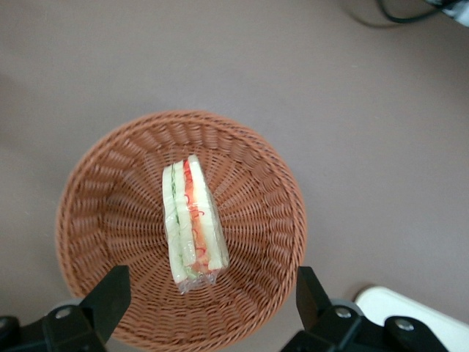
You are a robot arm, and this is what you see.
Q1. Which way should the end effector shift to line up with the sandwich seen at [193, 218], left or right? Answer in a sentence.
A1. The side of the gripper that the sandwich seen at [193, 218] is on is the left.

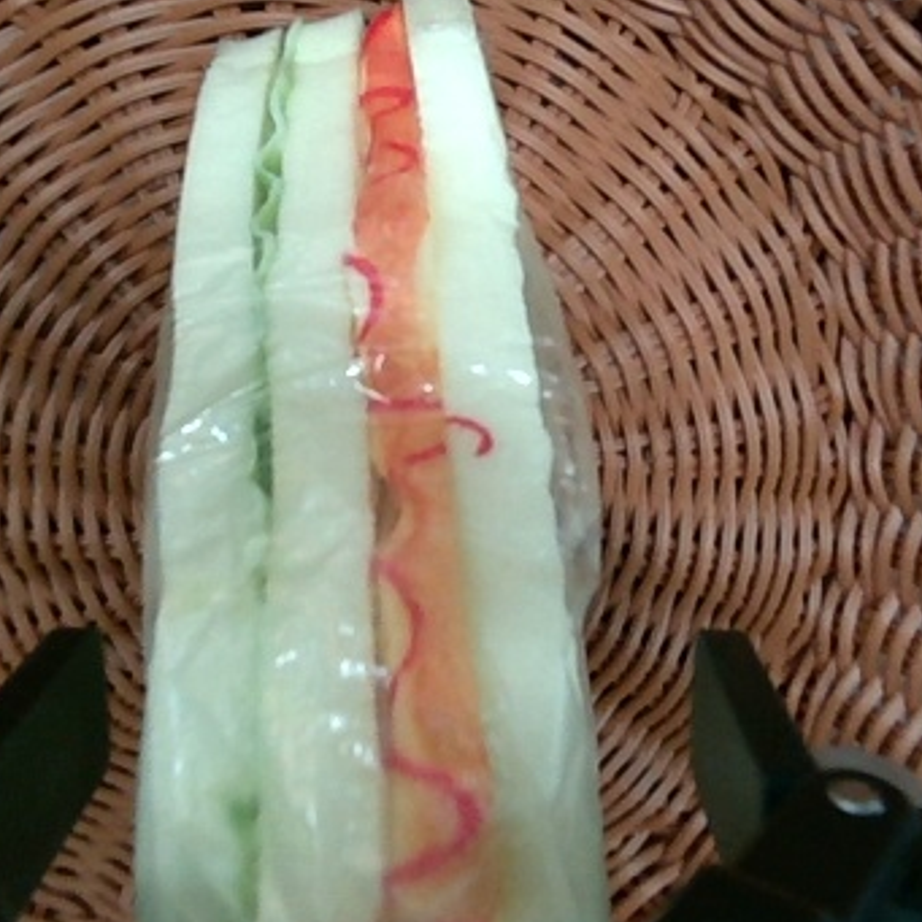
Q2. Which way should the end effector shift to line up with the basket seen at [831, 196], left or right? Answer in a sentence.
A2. The side of the gripper that the basket seen at [831, 196] is on is the right.

